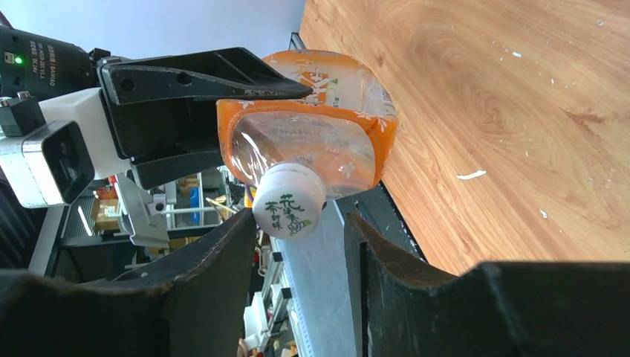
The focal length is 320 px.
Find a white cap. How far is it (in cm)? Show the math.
Pixel: (290, 198)
Opposite edges: (278, 237), (299, 164)
Apparent size = sqrt((299 - 278)**2 + (237 - 164)**2) = 76 px
True size ~ 3.3 cm
Depth = focal length * true size / apparent size = 320 * 3.3 / 76 = 13.9 cm
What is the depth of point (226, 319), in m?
0.103
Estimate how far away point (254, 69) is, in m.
0.232
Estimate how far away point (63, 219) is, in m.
3.875
